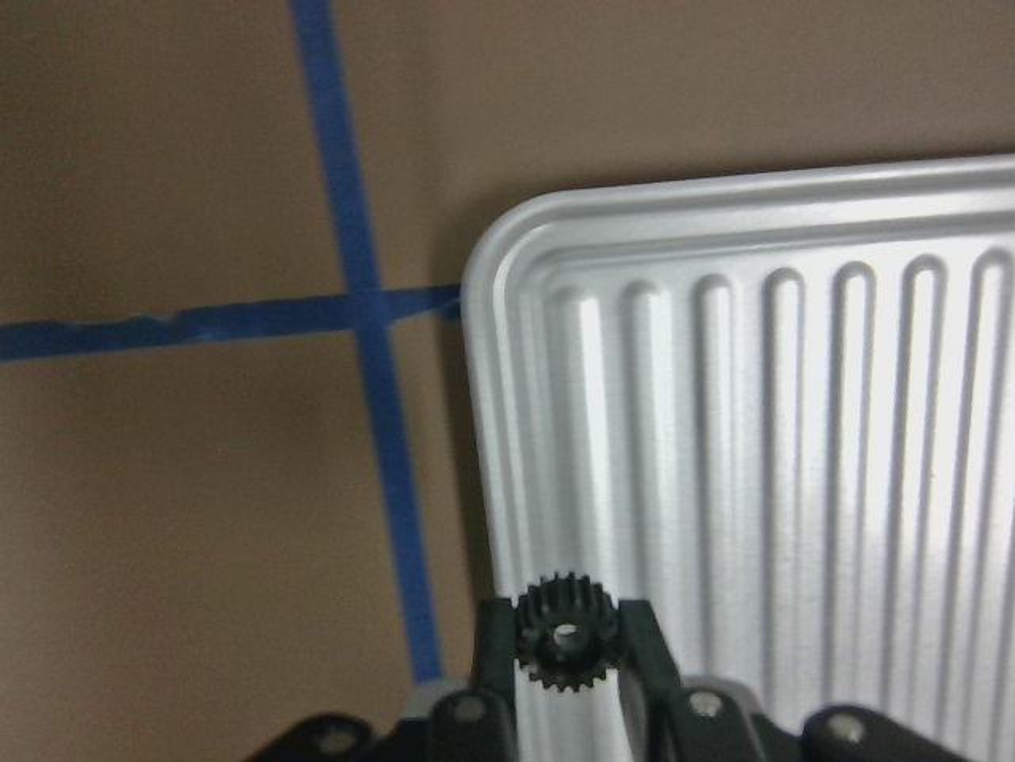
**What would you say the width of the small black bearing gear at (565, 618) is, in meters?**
0.019

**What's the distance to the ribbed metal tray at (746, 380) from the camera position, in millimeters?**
216

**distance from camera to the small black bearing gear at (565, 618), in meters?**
0.148

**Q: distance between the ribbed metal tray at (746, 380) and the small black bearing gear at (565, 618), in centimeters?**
10.1

